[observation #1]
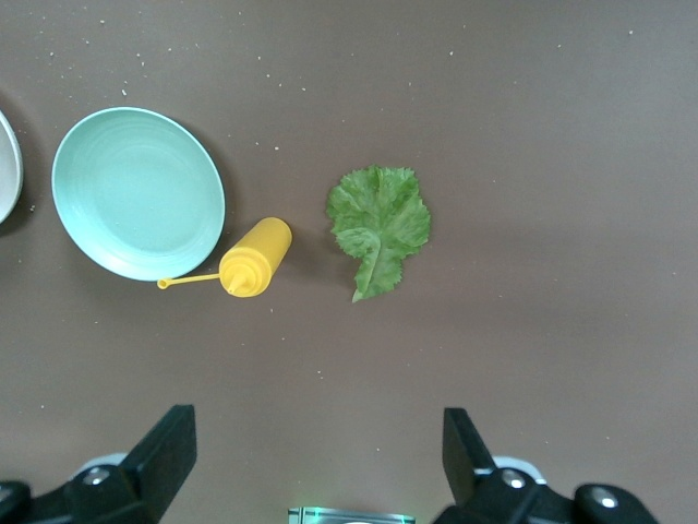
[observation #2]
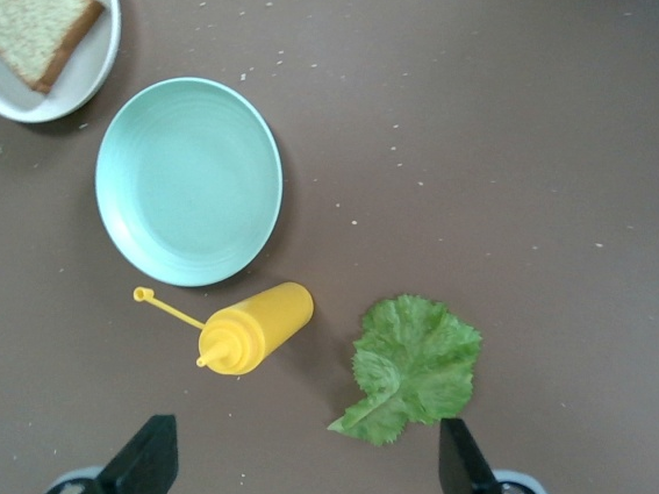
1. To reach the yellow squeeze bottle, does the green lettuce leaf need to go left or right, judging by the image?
left
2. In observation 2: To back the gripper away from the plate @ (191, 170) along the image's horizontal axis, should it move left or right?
right
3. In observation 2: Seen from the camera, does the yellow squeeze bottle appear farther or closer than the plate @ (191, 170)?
closer
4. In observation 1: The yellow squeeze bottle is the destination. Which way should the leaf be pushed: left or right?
left
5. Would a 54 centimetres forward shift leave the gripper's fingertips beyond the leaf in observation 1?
yep
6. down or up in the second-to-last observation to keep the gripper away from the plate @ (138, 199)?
down
